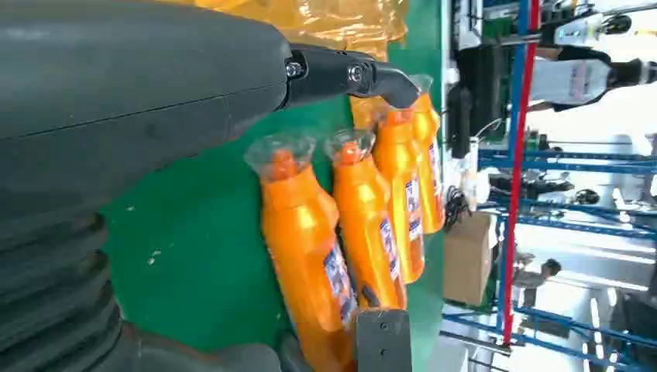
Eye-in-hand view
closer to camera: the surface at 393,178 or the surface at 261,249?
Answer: The surface at 261,249 sits closer.
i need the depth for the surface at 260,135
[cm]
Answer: Roughly 32.0 cm from the viewpoint.
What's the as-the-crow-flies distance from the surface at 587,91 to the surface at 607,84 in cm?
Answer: About 11.3 cm apart.
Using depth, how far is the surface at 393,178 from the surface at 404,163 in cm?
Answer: About 2.6 cm.
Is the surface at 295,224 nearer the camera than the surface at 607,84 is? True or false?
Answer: true
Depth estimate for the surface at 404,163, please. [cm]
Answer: Roughly 45.5 cm.
